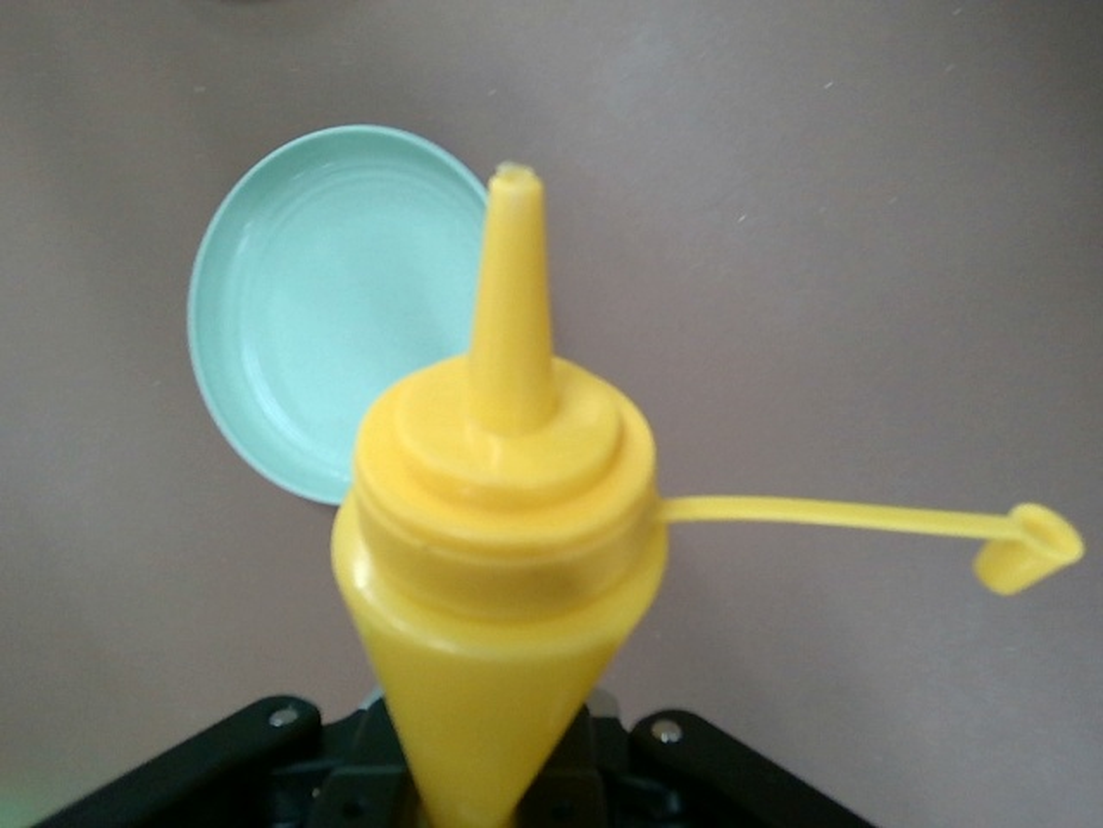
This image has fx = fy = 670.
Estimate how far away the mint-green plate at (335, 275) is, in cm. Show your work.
True size ~ 19.5 cm
Edge pixels: (218, 427), (444, 153)
Size in pixels = sqrt((444 - 218)**2 + (427 - 153)**2) = 355 px
Distance from the camera = focal length * true size / size in pixels = 670 * 19.5 / 355 = 36.8 cm
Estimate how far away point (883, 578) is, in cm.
31.6
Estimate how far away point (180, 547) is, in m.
0.416
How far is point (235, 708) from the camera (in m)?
0.412
